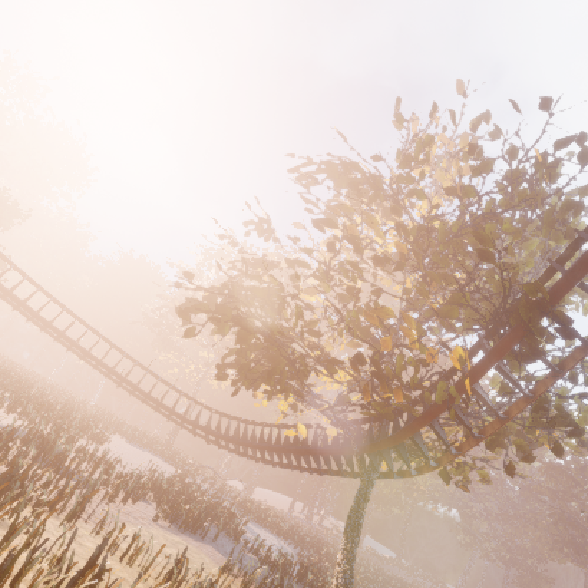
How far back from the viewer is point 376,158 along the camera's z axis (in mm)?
15364

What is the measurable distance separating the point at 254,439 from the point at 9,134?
4974 cm

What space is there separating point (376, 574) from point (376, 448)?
40.3m

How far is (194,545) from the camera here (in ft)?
58.4

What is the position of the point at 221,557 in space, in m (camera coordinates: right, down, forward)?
(-3.15, 11.52, 18.62)

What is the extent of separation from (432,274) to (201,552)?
46.8 ft

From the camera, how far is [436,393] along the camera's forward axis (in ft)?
40.1

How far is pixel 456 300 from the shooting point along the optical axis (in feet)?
40.2

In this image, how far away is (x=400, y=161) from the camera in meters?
15.9

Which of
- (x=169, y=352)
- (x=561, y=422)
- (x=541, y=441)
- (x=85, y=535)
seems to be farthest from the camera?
(x=169, y=352)

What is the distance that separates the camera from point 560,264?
11892mm

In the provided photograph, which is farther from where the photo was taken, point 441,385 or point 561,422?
point 561,422

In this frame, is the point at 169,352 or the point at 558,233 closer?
the point at 558,233

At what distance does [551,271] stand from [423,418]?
5150 millimetres

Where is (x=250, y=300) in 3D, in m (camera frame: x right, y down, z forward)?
(-1.47, 0.33, 15.57)

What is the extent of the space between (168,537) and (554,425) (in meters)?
14.2

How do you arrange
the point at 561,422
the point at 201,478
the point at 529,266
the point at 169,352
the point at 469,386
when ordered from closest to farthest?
the point at 469,386, the point at 561,422, the point at 529,266, the point at 201,478, the point at 169,352

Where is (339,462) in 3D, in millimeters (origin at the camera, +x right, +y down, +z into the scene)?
(1877, 7044, 18216)

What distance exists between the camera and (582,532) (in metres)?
50.8

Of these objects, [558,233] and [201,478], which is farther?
[201,478]

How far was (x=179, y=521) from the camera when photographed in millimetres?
20730

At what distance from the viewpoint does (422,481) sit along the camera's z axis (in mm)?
55965

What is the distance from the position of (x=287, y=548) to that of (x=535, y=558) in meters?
59.8
